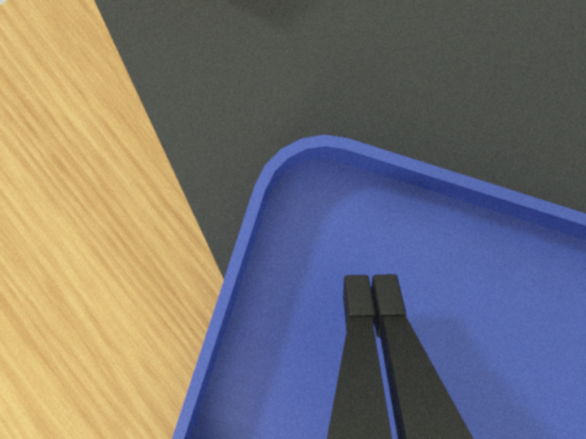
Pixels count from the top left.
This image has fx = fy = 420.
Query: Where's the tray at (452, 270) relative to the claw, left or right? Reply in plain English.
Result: With respect to the fingers, the tray at (452, 270) is located on the right.
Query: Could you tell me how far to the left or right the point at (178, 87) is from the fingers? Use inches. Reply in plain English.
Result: Centering the tool tip on the point at (178, 87) calls for a sideways translation of 2.9 in left.
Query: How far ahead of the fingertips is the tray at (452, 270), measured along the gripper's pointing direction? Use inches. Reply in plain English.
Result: Depth-wise, along the approach, the tray at (452, 270) lies in front of the fingers by 0.9 in.
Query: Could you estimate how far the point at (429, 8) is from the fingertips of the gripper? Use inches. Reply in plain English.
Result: The point at (429, 8) lies roughly 4.7 in from the fingertips.
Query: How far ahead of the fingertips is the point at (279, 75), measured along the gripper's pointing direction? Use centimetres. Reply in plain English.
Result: In the gripper's forward direction, the gap from the tips to the point at (279, 75) measures 7.9 cm.
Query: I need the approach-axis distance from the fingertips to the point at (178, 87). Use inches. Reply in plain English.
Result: Depth-wise, along the approach, the point at (178, 87) lies in front of the fingers by 3.0 in.
